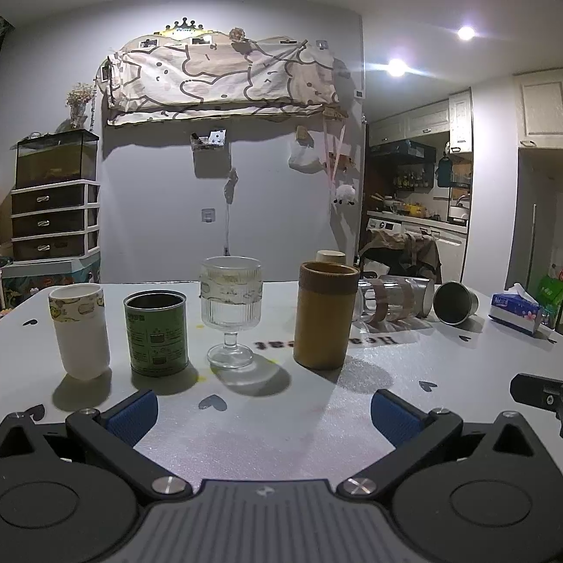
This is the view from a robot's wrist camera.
(1) To touch the blue tissue pack and then the brown cup at (326, 284), should the gripper travel to the right or left?
Options: right | left
Solution: left
(2) To move the view from the blue tissue pack over to the brown cup at (326, 284), should the frame pan left or right?
Options: right | left
Solution: left
(3) Taking x to grow rightward, would the offset dx = x_object - x_centre for the grey metal cup at (456, 303) be positive or negative?
Options: positive | negative
Solution: positive
(4) Subtracting the camera distance of the blue tissue pack from that of the brown cup at (326, 284), is the result negative or positive?
Options: positive | negative
Solution: negative
(5) If a radar at the camera scanned the scene, which of the brown cup at (326, 284) or the blue tissue pack would give the longer echo delay?
Options: the blue tissue pack | the brown cup
Solution: the blue tissue pack
